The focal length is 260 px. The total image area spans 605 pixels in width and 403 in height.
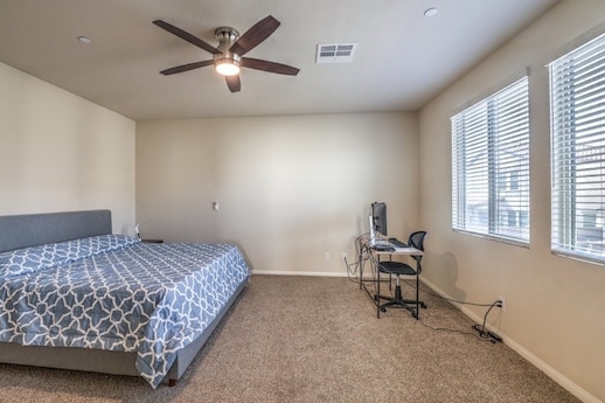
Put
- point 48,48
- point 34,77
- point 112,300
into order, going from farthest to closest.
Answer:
point 34,77
point 48,48
point 112,300

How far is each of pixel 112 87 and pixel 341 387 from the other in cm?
394

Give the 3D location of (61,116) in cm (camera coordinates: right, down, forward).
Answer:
(-303, -106, 297)

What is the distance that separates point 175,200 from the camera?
4.39 m

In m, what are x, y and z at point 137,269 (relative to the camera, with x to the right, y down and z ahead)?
(-1.57, 0.64, 2.27)

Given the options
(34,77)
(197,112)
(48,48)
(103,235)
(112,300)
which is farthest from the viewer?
(197,112)

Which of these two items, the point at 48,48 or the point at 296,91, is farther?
the point at 296,91

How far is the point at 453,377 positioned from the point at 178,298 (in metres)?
2.07

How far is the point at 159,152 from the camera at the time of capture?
4.37 metres

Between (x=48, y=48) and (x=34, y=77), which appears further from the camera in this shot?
(x=34, y=77)

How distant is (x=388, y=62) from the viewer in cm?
283

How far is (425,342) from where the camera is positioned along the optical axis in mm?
2431

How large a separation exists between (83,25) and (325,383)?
130 inches

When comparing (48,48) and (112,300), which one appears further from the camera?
(48,48)

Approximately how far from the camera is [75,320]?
5.43 feet

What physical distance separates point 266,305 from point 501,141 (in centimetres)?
295

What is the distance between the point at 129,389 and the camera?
1.64 m

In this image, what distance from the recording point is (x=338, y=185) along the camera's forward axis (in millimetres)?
4376

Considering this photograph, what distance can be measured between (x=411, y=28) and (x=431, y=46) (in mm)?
387

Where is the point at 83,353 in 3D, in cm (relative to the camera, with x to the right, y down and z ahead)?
(-156, 108, 165)

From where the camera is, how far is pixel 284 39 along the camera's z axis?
91.0 inches

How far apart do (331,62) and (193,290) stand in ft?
8.33

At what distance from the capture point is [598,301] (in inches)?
70.0
